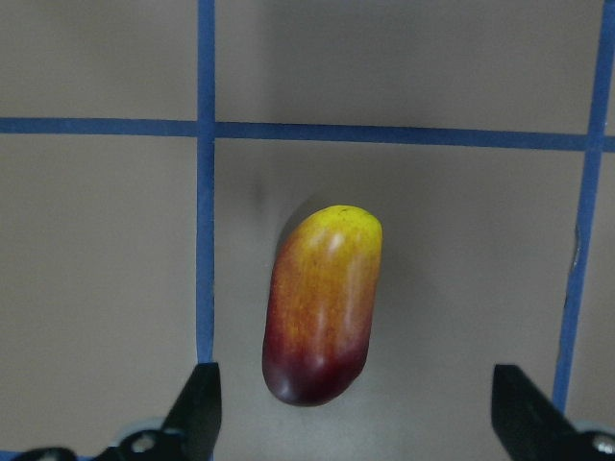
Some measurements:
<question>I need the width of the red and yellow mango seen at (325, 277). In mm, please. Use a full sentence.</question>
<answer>The width of the red and yellow mango seen at (325, 277) is 60 mm.</answer>
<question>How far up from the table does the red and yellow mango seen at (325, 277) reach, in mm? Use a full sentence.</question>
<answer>The red and yellow mango seen at (325, 277) stands 44 mm high.</answer>
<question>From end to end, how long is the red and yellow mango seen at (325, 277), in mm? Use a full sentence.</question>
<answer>The true length of the red and yellow mango seen at (325, 277), not its pixel size, is 116 mm.</answer>
